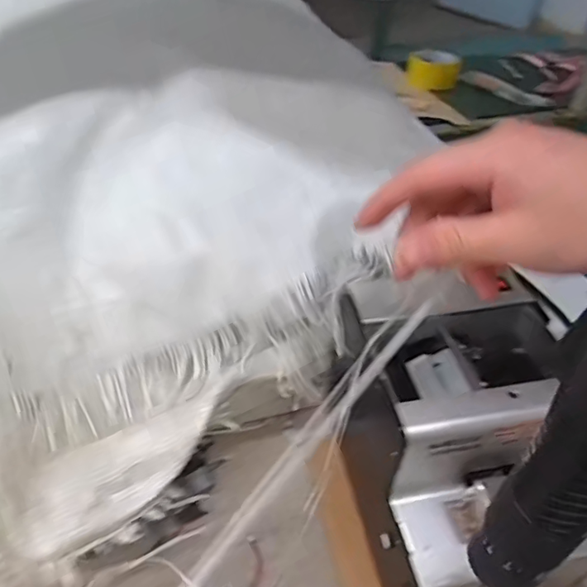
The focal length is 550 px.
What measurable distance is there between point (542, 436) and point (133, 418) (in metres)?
0.280

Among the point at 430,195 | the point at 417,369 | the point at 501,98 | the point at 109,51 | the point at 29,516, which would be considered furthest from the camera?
the point at 501,98

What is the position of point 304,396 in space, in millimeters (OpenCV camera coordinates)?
(8, 75, 401)

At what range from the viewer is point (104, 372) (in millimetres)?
390

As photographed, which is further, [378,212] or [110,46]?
[110,46]

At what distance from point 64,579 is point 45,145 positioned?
0.278m

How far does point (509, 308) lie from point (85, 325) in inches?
11.73

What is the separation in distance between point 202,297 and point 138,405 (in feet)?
0.295

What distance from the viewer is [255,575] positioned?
1.244 feet

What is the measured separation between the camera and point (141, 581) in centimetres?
38.1

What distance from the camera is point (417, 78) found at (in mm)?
1010

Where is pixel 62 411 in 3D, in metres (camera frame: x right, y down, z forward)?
(-0.150, 0.076, 0.356)

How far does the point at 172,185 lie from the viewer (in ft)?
1.300

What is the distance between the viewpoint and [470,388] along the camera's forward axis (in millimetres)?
339

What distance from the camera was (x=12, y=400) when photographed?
12.77 inches

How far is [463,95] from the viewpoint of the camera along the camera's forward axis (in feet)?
3.434

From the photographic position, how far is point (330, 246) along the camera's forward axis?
0.376 meters

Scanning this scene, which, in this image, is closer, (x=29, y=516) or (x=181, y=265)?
(x=29, y=516)

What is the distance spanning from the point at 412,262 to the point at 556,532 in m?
0.124

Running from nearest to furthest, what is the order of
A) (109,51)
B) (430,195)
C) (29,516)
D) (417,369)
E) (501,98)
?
(430,195) < (29,516) < (417,369) < (109,51) < (501,98)

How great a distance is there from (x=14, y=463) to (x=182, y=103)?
0.268m

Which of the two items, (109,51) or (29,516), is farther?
(109,51)

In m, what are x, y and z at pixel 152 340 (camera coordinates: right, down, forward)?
(-0.103, 0.034, 0.402)
